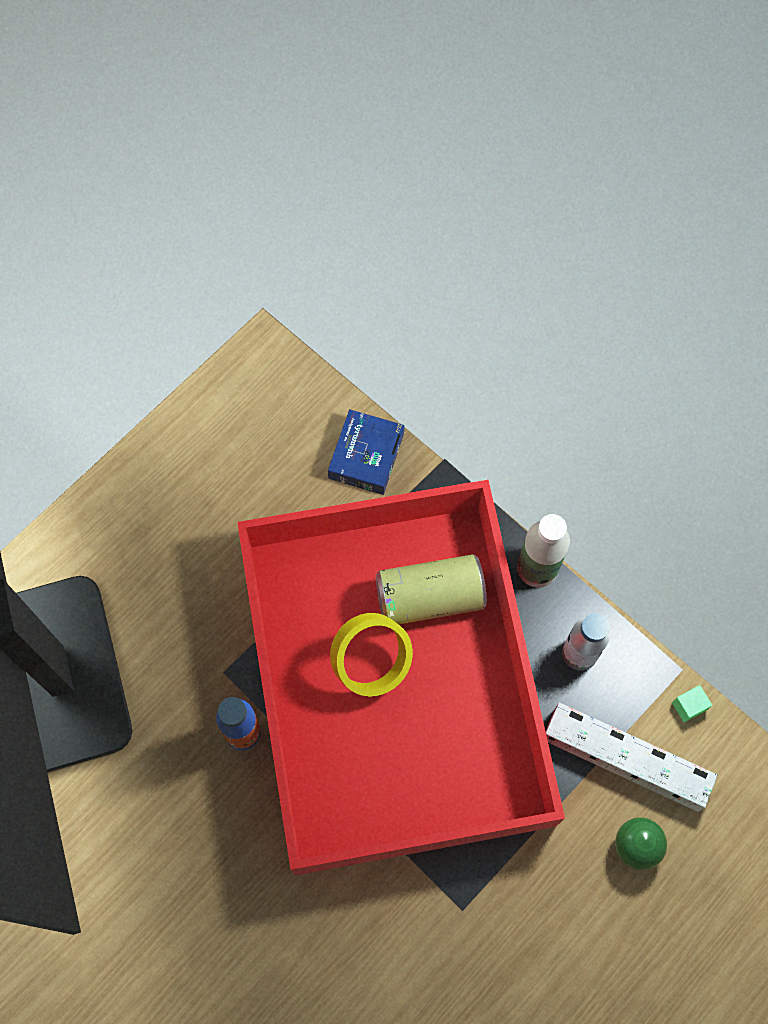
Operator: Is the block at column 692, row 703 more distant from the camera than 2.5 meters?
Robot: Nope
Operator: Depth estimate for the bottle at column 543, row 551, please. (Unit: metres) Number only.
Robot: 1.49
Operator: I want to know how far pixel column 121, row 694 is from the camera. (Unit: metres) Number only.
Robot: 1.54
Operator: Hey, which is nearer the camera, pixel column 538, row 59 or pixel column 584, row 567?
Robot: pixel column 584, row 567
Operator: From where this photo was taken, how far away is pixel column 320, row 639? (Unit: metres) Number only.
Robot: 1.57
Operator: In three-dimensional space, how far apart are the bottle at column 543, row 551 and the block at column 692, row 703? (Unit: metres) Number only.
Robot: 0.25
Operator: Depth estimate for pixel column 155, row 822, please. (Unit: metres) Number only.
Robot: 1.50
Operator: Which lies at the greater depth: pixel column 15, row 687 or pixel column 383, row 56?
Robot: pixel column 383, row 56
